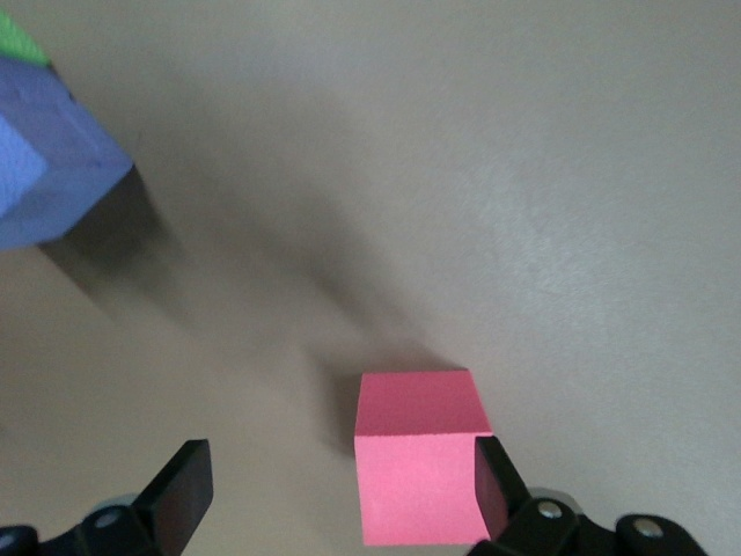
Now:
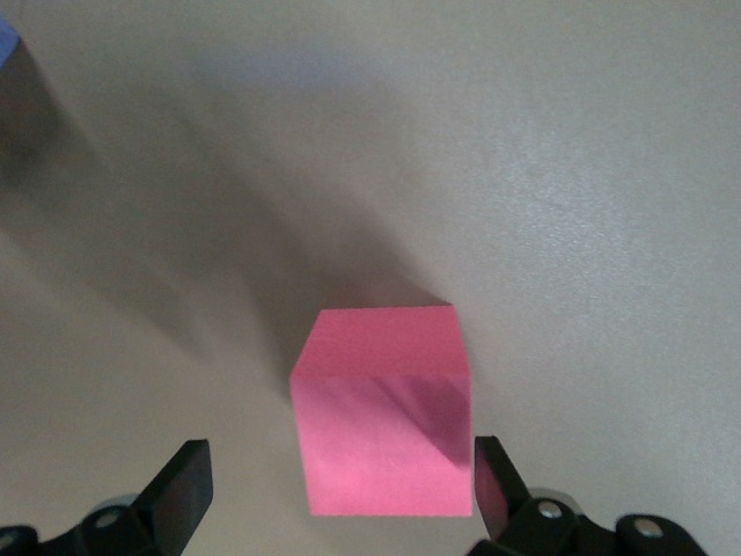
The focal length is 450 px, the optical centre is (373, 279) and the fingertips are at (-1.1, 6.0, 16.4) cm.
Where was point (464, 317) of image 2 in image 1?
[478, 379]
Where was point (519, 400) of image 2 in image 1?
[521, 445]
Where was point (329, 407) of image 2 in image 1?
[382, 459]
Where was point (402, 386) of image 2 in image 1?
[437, 441]
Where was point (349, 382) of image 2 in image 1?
[398, 440]
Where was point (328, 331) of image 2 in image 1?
[373, 394]
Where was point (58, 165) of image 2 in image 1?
[156, 254]
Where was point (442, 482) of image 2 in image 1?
[469, 516]
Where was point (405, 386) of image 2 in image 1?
[440, 441]
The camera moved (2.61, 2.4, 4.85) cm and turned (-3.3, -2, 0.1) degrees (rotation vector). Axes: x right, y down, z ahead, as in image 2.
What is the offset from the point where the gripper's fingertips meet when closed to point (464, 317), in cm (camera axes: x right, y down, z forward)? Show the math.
Same point in image 1: (478, 379)
Lens distortion: small
Without the rotation = (478, 379) rotated by (3.3, 2, -0.1) degrees = (494, 353)
Parallax in y = 353 - 317 = 36 px
Pixels from centre = 353 - 279 = 74 px
Depth = (focal length * move down - pixels from centre * move ahead) / parallax = (450 * 2.4 - 74 * 4.85) / 36 = (1080 - 358.9) / 36 = 721.1 / 36 = 20.0 cm
Right of the camera = (x - centre x) * depth / focal length = (464 - 373) * 20.0 / 450 = 4.0 cm
Down from the camera = (y - centre y) * depth / focal length = (317 - 279) * 20.0 / 450 = 1.7 cm
Offset = (right, down, depth) - fingertips = (4.0, 1.7, 20.0) - (-1.1, 6.0, 16.4) = (5.1, -4.3, 3.6) cm
If I closed now, would that point be between the fingertips? no
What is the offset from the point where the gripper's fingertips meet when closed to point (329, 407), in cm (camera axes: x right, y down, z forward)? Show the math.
Same point in image 1: (382, 459)
Lens distortion: small
Without the rotation = (382, 459) rotated by (3.3, 2, -0.1) degrees = (398, 430)
Parallax in x = 398 - 329 = 69 px
Pixels from centre = 398 - 373 = 25 px
Depth = (focal length * move right - pixels from centre * move ahead) / parallax = (450 * 2.61 - 25 * 4.85) / 69 = (1174.5 - 121.25) / 69 = 1053.25 / 69 = 15.3 cm
Right of the camera = (x - centre x) * depth / focal length = (329 - 373) * 15.3 / 450 = -1.5 cm
Down from the camera = (y - centre y) * depth / focal length = (407 - 279) * 15.3 / 450 = 4.4 cm
Offset = (right, down, depth) - fingertips = (-1.5, 4.4, 15.3) - (-1.1, 6.0, 16.4) = (-0.4, -1.6, -1.1) cm
If I closed now, would that point be between the fingertips? maybe
